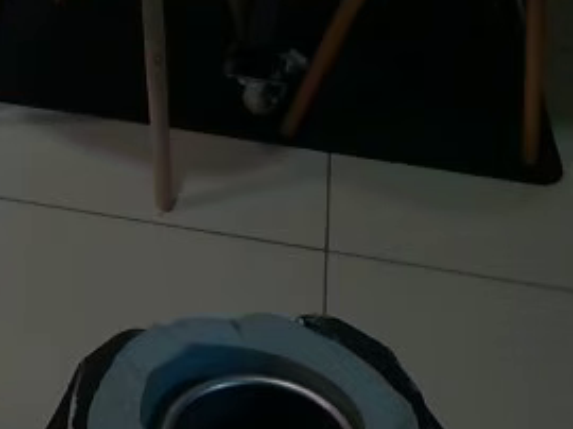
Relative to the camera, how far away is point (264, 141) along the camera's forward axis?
4.206 feet

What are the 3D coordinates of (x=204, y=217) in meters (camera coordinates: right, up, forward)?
(-0.112, -0.005, 1.155)

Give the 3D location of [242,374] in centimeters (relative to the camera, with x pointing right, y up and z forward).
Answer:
(-0.4, -1.3, 6.8)

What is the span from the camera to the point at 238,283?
108.7cm

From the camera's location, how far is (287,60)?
4.212ft

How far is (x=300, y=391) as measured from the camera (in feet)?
0.23

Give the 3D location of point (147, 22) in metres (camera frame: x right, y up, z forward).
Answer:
(-0.171, 0.234, 1.041)

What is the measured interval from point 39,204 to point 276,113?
0.40 metres

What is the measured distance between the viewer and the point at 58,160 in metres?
1.18

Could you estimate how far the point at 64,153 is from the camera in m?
1.19

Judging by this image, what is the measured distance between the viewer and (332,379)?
0.237 feet

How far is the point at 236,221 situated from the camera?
3.803 feet

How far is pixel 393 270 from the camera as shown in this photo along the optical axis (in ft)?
3.76
